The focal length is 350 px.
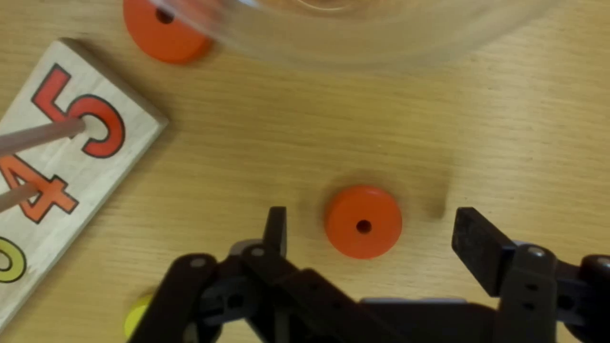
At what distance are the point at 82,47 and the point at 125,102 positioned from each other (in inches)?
1.25

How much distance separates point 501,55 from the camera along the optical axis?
152mm

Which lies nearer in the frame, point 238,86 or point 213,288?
point 213,288

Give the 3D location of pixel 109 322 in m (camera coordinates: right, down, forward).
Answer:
(-0.113, 0.085, 0.201)

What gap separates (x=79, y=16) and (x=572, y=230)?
0.831ft

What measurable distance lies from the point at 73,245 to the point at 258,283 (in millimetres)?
135

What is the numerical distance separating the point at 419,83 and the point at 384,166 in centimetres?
4.1

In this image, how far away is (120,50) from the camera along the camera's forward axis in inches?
6.13

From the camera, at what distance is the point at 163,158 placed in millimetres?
170

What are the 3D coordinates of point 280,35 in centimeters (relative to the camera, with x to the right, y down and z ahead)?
(-1.1, -6.0, 15.2)

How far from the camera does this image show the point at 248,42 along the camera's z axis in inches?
6.03

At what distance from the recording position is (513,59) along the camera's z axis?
15.3 centimetres

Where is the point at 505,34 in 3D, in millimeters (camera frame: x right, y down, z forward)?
(85, -60, 150)

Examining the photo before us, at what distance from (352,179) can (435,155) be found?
41 mm

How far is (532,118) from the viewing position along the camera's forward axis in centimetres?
16.0

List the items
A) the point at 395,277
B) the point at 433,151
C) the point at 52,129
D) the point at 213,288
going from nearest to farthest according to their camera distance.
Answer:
the point at 213,288
the point at 52,129
the point at 433,151
the point at 395,277

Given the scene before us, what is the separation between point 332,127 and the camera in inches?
6.45

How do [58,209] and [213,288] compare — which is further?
[58,209]

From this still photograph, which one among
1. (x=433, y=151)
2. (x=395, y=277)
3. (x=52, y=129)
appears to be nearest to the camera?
(x=52, y=129)

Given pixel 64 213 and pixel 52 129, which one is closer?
pixel 52 129

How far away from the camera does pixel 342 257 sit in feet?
0.61

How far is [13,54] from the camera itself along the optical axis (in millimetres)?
157
